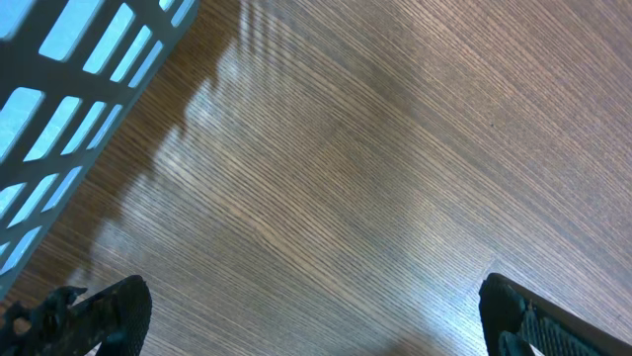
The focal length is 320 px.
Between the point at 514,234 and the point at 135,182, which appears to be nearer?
the point at 135,182

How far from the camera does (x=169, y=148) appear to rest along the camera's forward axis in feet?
0.689

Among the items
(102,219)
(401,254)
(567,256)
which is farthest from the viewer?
(567,256)

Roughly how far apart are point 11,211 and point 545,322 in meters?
0.177

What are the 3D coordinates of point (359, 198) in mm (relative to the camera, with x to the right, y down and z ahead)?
(30, 14, 231)

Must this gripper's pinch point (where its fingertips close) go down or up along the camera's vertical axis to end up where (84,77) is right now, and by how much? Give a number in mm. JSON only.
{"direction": "up", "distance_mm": 69}

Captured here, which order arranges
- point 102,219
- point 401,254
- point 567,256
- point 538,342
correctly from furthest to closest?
point 567,256
point 401,254
point 102,219
point 538,342

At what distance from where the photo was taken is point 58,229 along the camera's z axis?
20.5cm

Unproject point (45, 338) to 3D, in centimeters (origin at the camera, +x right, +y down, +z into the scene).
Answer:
(-5.4, 3.2, 6.3)

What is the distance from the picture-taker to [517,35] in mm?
238

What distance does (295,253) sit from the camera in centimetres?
22.8

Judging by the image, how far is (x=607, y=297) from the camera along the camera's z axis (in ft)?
0.888

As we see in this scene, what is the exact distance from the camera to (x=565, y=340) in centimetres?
6.4

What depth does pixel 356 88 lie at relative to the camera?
0.224m

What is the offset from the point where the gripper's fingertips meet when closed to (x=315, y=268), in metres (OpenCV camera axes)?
(0.000, 0.031, 0.136)

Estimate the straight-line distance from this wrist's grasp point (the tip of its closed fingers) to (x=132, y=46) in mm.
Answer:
122

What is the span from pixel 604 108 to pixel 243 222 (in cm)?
29.6

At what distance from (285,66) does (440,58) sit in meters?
0.112

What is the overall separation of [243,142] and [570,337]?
0.627 feet

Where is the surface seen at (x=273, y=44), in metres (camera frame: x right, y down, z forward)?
(-0.030, -0.089, 0.213)

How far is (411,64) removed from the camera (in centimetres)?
22.8

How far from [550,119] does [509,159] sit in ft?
0.153

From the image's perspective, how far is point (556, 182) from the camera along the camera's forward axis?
0.831 feet

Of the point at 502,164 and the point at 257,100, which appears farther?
the point at 502,164

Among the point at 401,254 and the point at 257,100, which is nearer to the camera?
the point at 257,100

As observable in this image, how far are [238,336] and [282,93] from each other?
17.4cm

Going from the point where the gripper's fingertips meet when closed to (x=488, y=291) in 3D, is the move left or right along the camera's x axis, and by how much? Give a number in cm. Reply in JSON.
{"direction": "right", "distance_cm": 4.9}
